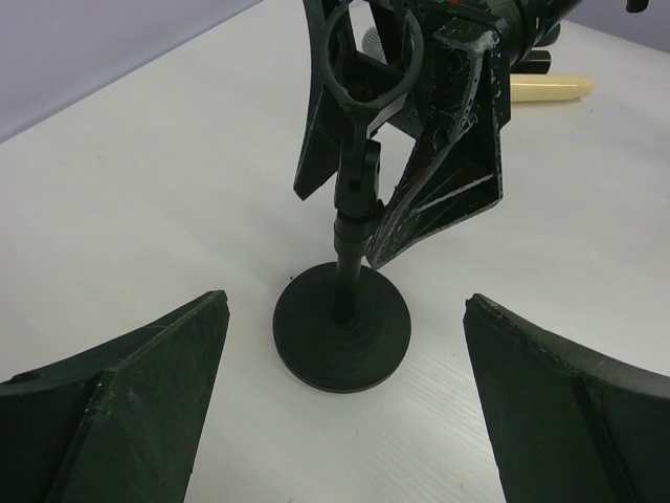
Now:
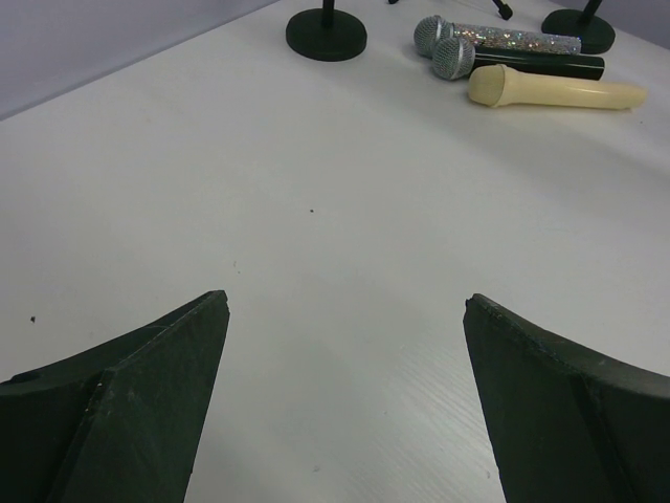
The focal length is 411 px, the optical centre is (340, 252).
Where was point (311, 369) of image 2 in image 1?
[282, 399]
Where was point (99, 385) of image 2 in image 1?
on the gripper
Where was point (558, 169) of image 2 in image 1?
[514, 166]
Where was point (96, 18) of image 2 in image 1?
[37, 60]
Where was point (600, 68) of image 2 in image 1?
[547, 61]
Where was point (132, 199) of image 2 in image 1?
[89, 243]
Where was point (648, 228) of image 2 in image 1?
[606, 217]
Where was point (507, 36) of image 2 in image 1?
hidden
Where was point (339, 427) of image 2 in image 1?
[314, 455]
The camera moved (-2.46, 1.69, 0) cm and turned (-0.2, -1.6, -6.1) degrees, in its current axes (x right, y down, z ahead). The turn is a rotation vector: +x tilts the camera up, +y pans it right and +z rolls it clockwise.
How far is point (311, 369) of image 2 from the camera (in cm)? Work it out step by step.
Match in image 1: (282, 399)
Lens distortion: small
Without the rotation = (282, 399) rotated by (0.2, 1.6, 6.1) degrees = (279, 390)
Parallax in x = 279 - 311 = -32 px
Pixels from centre = 279 - 340 = -61 px
Depth = (focal length * move right - pixels from centre * move ahead) / parallax = (411 * (-2.46) - (-61) * 0) / (-32) = (-1011.06 - 0) / (-32) = -1011.06 / (-32) = 31.6 cm
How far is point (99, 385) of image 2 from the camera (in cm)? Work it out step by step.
Match in image 1: it moves with the camera, so can't triangulate
Depth by eye ≈ 7.4 cm
